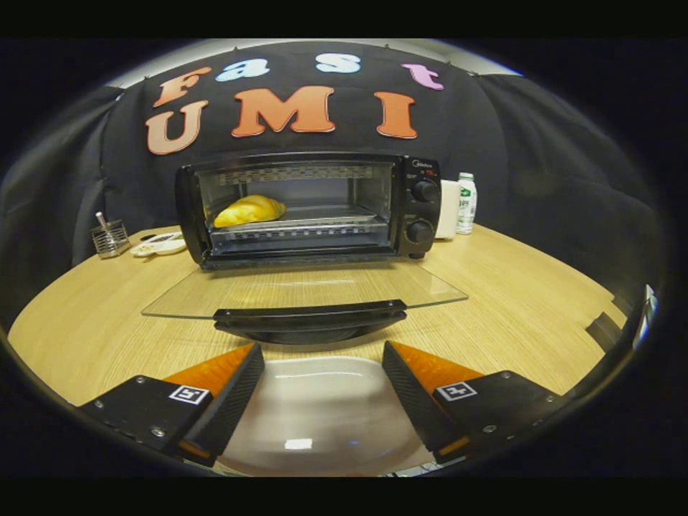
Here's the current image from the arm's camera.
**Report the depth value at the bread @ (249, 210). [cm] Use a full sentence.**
From the lens, the bread @ (249, 210) is about 29.7 cm away.

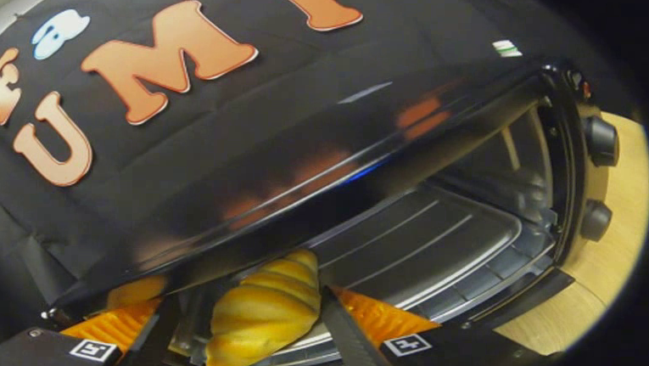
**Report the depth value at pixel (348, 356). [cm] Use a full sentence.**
From the lens, pixel (348, 356) is about 10.1 cm away.

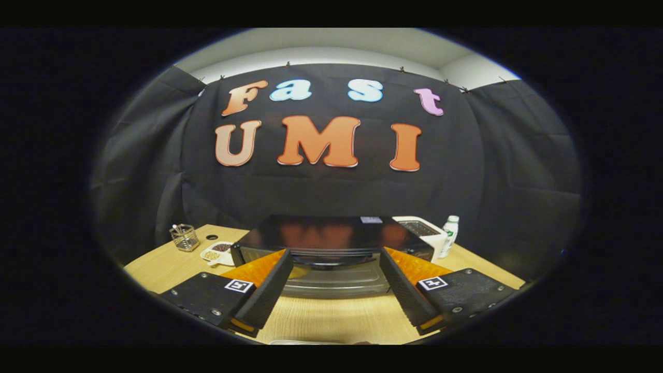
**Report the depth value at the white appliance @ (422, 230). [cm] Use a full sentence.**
From the lens, the white appliance @ (422, 230) is about 47.2 cm away.

